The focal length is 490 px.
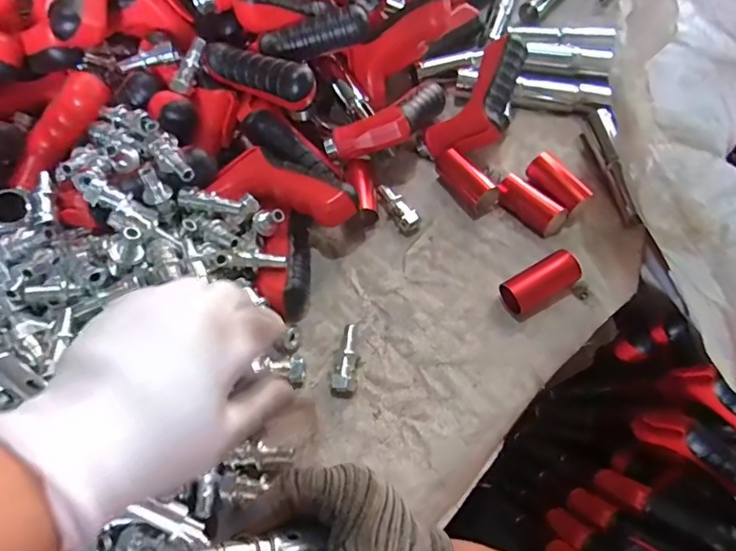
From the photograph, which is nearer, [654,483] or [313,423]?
[313,423]

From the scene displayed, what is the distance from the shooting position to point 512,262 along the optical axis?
0.429 meters

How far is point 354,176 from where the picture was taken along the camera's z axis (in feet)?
1.524

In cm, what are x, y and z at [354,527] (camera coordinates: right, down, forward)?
(-0.8, 14.1, 27.8)

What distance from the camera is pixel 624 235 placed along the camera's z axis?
441 millimetres

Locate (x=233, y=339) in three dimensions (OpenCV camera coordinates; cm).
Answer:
(-6.4, 3.0, 23.5)

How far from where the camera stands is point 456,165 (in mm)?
457

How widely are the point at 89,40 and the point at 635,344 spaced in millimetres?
644

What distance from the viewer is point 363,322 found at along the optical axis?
41.3cm

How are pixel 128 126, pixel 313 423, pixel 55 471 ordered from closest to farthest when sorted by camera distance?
pixel 55 471 → pixel 313 423 → pixel 128 126

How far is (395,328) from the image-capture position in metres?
0.407

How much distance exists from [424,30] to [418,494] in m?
0.400

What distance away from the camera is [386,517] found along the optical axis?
0.282 m

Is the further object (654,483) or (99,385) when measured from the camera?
(654,483)

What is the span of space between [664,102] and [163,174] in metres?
0.416

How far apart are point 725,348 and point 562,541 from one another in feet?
0.900

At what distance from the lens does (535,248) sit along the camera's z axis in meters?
0.431

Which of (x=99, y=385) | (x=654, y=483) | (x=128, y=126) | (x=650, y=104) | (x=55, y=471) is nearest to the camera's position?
(x=55, y=471)

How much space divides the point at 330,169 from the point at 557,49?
30.2 cm

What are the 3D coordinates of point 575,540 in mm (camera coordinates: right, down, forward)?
(210, 269, 501)

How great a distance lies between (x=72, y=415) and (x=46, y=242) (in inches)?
10.35

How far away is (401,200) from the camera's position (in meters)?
0.456
